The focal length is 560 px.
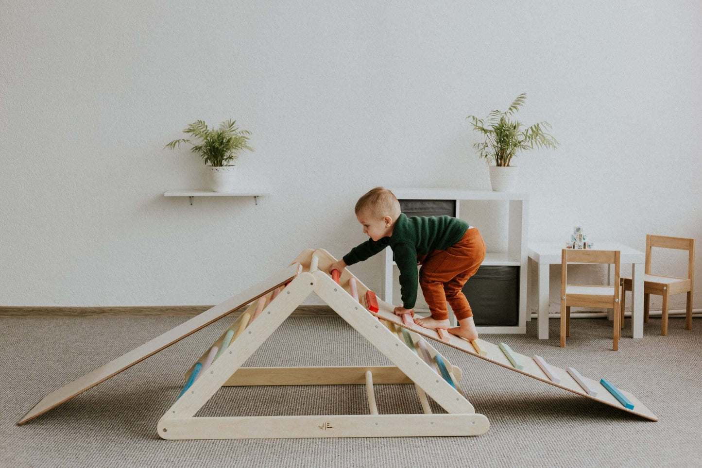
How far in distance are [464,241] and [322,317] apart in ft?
5.09

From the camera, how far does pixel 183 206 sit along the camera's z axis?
12.0 feet

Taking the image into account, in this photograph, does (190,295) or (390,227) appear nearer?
(390,227)

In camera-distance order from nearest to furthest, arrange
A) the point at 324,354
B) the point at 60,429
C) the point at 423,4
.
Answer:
1. the point at 60,429
2. the point at 324,354
3. the point at 423,4

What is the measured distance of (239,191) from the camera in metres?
3.57

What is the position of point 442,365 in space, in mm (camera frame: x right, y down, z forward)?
(365, 525, 2229)

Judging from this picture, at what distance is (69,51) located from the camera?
353 cm

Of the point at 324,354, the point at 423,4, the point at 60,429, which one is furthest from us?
the point at 423,4

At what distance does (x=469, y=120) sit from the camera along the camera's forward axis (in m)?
3.59

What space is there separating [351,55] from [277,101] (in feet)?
1.81

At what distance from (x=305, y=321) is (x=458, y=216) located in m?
1.18

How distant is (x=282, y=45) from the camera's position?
3543mm

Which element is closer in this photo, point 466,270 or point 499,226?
point 466,270

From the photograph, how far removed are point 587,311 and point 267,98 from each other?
8.28 ft

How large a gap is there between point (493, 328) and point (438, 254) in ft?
3.72

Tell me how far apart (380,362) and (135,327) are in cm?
162

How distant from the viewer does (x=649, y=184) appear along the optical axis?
368 centimetres

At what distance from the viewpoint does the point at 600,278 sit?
12.0 ft

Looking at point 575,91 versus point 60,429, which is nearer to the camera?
point 60,429

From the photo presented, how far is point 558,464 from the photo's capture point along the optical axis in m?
1.86

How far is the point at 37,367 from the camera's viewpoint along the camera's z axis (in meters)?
2.77

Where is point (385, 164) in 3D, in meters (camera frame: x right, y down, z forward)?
(0.23, -0.45, 3.63)

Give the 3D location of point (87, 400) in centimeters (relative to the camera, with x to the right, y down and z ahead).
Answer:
(-111, 70, 235)
